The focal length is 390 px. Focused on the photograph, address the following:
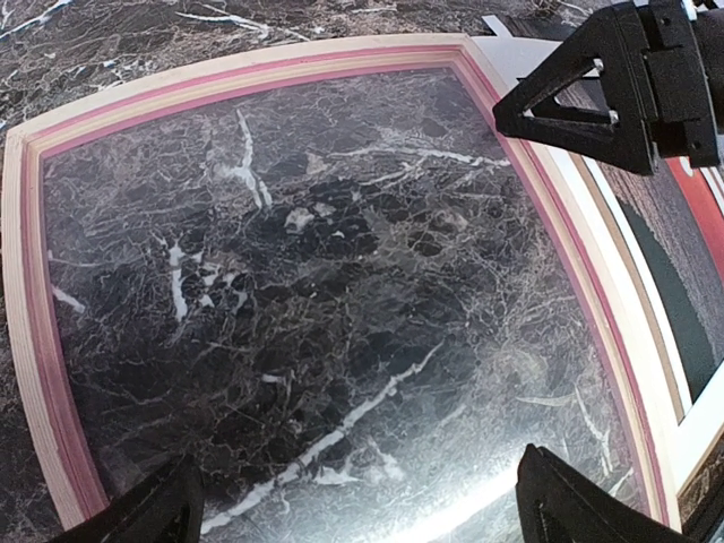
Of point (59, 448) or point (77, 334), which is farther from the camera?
point (77, 334)

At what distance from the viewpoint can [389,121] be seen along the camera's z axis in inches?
9.18

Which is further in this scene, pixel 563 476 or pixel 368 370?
pixel 368 370

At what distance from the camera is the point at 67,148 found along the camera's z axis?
185mm

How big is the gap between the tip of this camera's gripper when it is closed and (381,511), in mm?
96

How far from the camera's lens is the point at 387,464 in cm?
17.2

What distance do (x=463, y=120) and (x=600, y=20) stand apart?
0.479 feet

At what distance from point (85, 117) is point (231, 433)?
0.195 m

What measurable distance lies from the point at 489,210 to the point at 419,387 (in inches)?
4.56

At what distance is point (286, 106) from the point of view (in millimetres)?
220

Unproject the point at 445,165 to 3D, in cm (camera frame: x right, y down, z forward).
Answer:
(5.8, -6.7, 23.1)

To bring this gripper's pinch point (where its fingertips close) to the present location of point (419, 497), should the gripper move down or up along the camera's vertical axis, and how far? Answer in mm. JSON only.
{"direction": "down", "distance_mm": 58}

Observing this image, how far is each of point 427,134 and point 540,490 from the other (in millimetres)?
213

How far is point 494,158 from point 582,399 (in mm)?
167

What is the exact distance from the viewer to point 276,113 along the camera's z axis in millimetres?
218

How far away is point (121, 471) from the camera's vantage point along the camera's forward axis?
0.476 ft

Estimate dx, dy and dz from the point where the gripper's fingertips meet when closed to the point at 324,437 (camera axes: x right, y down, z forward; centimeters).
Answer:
(-1.6, 2.3, 7.8)

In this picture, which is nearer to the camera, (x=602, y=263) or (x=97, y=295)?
(x=97, y=295)

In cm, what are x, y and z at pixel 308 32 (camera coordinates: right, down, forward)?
(-3.2, -17.7, 24.8)

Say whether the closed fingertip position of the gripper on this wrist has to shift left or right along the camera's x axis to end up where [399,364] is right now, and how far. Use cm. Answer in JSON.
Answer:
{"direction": "right", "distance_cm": 2.1}

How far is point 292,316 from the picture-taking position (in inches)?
7.30

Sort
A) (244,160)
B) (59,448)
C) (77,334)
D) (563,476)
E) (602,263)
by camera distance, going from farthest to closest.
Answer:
1. (602,263)
2. (244,160)
3. (77,334)
4. (59,448)
5. (563,476)

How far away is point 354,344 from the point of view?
0.187 m

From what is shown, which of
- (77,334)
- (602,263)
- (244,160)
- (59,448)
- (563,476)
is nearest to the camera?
(563,476)

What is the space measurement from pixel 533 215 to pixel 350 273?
0.431ft

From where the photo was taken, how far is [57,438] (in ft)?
0.433

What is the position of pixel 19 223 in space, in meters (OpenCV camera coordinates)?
(-0.185, -0.027, 0.159)
